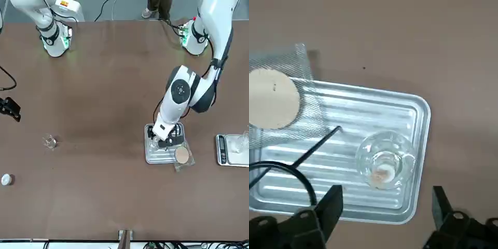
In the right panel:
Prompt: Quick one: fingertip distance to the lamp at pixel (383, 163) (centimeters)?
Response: 6.8

